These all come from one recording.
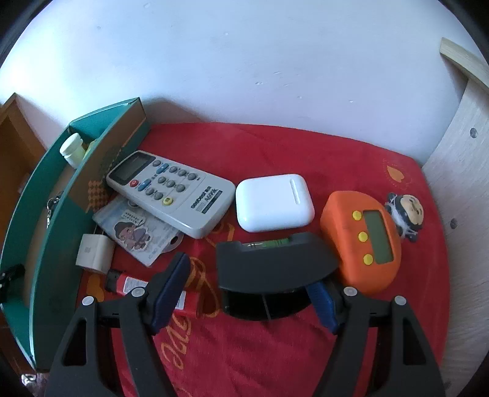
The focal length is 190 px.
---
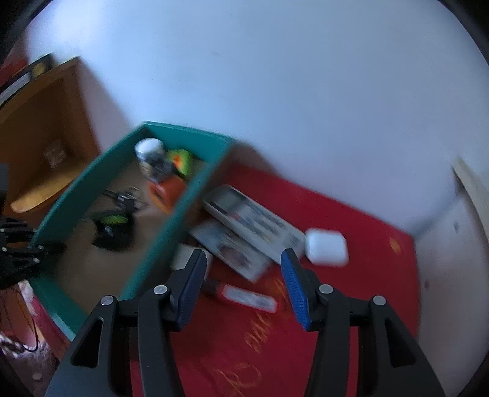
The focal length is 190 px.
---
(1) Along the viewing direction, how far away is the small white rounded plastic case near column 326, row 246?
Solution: 20.7 cm.
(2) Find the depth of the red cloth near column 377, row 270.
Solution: 21.3 cm.
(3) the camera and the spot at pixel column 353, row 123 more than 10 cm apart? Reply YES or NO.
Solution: YES.
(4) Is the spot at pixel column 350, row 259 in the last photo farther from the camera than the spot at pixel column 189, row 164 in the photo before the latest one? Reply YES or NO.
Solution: YES.
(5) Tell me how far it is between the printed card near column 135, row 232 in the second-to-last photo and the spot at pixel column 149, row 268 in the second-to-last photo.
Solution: 3.3 cm.
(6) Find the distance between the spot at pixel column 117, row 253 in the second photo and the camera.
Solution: 20.3 cm.
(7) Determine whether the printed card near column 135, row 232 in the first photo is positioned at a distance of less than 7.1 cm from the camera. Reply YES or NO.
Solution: NO.
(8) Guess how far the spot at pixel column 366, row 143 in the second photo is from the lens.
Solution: 23.0 cm.
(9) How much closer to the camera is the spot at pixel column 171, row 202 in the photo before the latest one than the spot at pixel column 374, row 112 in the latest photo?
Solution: 6.2 cm.
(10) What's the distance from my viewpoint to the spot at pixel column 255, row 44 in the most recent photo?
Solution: 18.6 cm.
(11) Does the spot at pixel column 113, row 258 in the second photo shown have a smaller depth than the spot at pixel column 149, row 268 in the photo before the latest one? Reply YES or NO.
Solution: NO.
